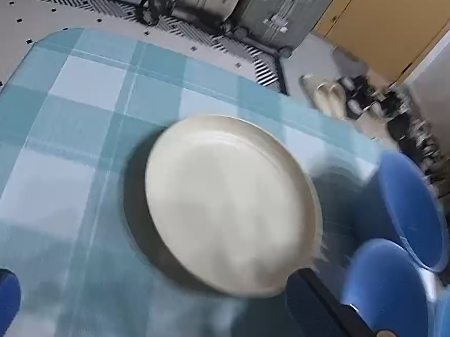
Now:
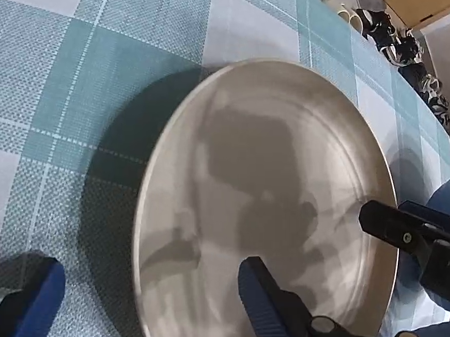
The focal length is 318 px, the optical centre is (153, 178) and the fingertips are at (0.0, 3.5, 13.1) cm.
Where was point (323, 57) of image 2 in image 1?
[256, 117]
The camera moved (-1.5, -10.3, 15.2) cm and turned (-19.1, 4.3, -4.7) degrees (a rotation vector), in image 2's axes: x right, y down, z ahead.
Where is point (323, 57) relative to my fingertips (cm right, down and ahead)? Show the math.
Match in image 1: (256, 117)
Lens distortion: too large to triangulate
Depth ~ 21.2 cm
Right of the camera ~ 13.5 cm
Down from the camera ~ -9.6 cm
Offset = (right, down, depth) - fingertips = (13.5, -9.6, 21.2) - (0.0, 3.5, 13.1) = (13.5, -13.1, 8.1) cm
Would closing now pinch that exact spot? no
